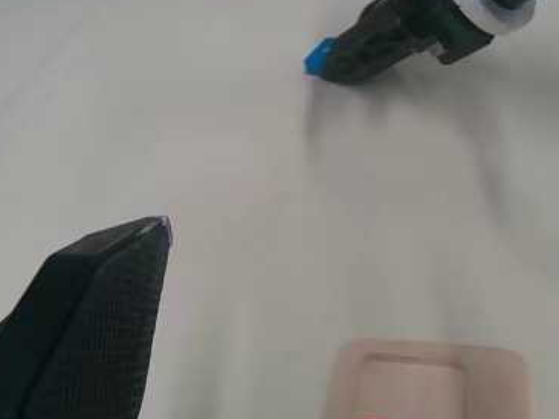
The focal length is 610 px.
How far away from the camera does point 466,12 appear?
0.859 feet

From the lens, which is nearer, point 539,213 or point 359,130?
point 539,213

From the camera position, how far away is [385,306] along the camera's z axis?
21.8 centimetres

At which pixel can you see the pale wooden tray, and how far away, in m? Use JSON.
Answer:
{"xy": [428, 381], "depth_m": 0.189}

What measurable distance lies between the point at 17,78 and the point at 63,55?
0.037 metres

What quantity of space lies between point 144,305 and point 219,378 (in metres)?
0.125

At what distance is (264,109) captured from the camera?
339 millimetres

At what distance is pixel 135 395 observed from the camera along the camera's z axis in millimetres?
89

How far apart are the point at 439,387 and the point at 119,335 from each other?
131 mm

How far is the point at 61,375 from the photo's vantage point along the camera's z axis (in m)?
0.068

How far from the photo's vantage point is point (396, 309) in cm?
21.7

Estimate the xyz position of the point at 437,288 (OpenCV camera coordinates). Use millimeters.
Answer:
(58, 29, 220)

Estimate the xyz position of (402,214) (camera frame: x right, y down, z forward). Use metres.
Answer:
(0.052, 0.002, 0.253)

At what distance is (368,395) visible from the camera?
0.625 feet

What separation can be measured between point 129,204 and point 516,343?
185 mm

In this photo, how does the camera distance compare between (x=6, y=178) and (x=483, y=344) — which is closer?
(x=483, y=344)

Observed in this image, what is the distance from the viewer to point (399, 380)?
19.2cm

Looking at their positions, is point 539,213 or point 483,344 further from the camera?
point 539,213
